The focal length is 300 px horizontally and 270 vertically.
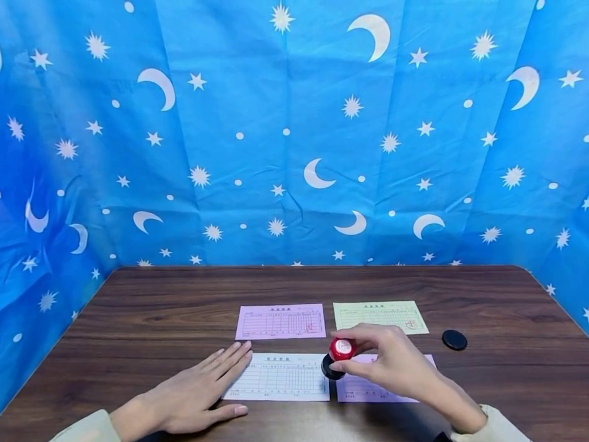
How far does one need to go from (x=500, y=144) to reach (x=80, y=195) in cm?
83.8

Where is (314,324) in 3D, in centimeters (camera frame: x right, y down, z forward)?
(3.9, 22.6, 59.8)

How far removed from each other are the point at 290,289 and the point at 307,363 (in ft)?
0.607

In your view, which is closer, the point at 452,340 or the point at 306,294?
the point at 452,340

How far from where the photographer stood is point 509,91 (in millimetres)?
516

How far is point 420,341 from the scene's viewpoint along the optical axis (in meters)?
0.557

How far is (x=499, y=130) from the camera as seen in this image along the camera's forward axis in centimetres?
55.3

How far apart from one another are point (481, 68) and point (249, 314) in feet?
2.133

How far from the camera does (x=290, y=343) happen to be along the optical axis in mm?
550

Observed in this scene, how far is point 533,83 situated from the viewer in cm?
51.4

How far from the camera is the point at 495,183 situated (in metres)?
0.604

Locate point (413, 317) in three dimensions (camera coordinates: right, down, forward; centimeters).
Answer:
(23.5, 21.2, 60.0)

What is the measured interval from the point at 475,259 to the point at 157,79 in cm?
78.6

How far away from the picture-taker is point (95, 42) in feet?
1.599

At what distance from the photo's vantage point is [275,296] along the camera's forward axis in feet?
2.163

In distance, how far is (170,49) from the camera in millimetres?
486

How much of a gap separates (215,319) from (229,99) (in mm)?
469

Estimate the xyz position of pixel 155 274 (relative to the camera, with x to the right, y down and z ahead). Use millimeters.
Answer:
(-343, 148, 747)

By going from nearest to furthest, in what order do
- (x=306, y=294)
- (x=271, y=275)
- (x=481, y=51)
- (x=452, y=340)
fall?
(x=481, y=51)
(x=452, y=340)
(x=306, y=294)
(x=271, y=275)

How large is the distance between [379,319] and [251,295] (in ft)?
0.900

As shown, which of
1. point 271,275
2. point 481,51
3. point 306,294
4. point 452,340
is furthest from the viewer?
point 271,275

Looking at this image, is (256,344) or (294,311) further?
(294,311)

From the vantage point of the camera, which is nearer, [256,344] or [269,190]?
[256,344]
